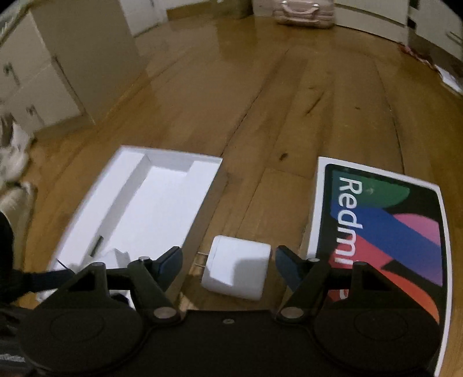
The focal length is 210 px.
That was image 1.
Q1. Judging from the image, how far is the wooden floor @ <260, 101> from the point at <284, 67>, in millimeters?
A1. Approx. 162 millimetres.

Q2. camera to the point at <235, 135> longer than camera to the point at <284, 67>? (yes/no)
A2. No.

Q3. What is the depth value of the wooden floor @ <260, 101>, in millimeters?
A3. Approx. 312 millimetres.

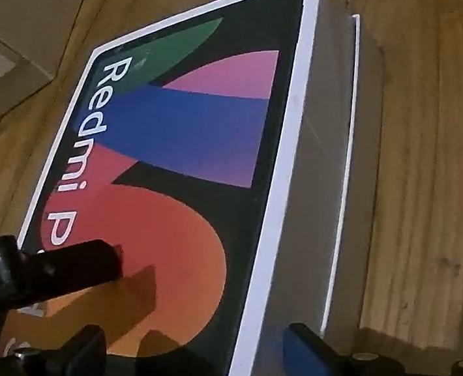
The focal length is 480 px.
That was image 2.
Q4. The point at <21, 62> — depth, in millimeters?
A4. Approx. 489 millimetres.

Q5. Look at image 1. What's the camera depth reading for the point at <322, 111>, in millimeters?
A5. Approx. 286 millimetres.

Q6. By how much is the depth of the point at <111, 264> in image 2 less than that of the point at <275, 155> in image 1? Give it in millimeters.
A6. 89 millimetres.

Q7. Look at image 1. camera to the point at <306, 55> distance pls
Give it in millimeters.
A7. Approx. 423 millimetres.

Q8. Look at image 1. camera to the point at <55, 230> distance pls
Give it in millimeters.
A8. Approx. 240 millimetres.

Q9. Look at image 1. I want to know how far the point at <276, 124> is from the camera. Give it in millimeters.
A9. Approx. 279 millimetres.

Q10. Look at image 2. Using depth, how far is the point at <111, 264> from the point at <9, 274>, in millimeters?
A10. Approx. 39 millimetres.

